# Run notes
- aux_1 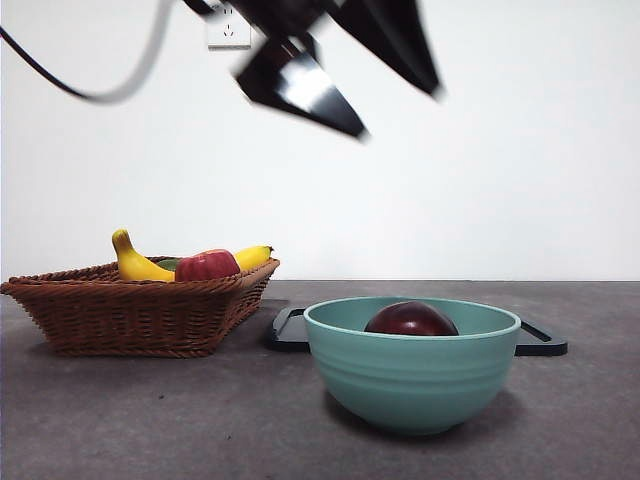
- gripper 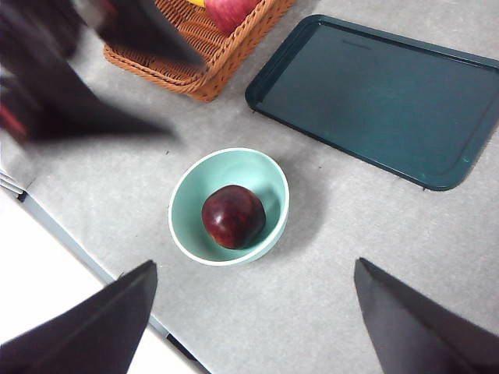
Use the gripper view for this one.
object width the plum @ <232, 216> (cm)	6
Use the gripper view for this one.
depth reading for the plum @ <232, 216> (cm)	32
